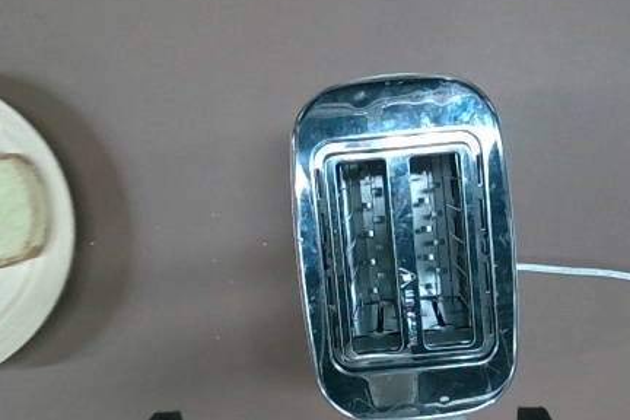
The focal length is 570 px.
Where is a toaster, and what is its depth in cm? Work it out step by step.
Pixel: (406, 247)
Edge pixels: (297, 265), (511, 239)
Size in the image = sqrt((511 - 297)**2 + (265 - 239)**2) = 216 px
Real size ~ 15.3 cm
Depth = focal length * real size / size in the image = 570 * 15.3 / 216 = 40.4 cm
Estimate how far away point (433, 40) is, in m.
0.564
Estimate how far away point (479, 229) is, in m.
0.404
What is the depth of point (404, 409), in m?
0.402
